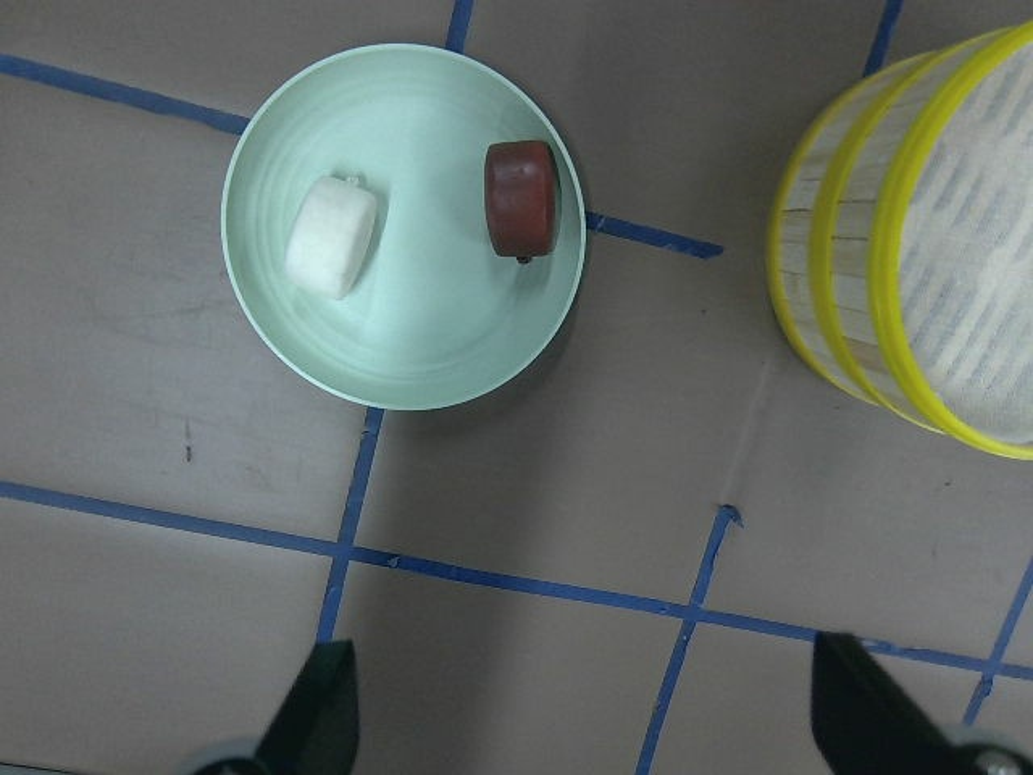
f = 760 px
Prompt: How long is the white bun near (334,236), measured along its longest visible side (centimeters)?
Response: 6.6 cm

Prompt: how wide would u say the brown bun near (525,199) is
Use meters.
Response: 0.037 m

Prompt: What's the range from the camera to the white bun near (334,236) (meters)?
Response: 0.399 m

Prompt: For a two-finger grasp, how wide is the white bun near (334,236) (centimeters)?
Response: 4.1 cm

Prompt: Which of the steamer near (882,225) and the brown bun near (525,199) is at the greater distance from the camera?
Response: The brown bun

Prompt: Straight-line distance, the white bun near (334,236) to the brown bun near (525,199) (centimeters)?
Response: 10.3 cm

